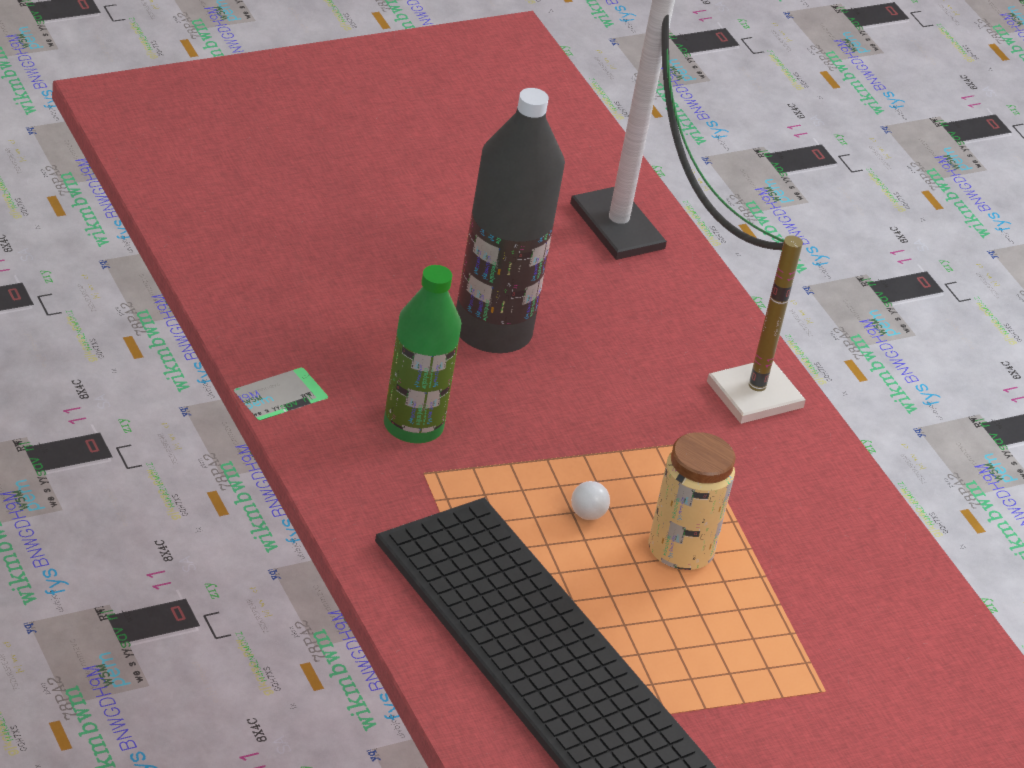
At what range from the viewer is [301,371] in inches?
130.48

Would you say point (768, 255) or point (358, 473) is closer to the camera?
point (358, 473)

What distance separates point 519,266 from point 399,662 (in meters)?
0.506

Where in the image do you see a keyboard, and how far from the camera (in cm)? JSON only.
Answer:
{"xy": [536, 643], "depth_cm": 303.1}

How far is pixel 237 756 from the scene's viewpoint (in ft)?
12.353

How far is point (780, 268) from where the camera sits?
326.8 centimetres

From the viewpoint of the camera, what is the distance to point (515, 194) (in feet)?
10.643

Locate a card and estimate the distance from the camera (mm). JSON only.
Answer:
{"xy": [280, 393], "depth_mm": 3283}

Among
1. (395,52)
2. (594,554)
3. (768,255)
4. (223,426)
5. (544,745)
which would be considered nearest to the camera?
(544,745)

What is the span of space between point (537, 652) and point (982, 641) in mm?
467

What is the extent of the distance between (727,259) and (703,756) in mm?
1785

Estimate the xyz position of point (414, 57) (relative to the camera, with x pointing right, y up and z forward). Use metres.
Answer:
(-0.118, 0.396, 3.786)

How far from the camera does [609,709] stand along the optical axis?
2977 mm

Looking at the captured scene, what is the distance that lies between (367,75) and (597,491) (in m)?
0.786

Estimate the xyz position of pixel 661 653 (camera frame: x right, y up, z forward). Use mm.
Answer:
(147, -265, 3069)

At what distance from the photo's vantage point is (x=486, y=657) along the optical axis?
3011 millimetres

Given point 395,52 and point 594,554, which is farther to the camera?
point 395,52

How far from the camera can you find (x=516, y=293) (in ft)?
10.932

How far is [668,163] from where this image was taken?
481.2 centimetres
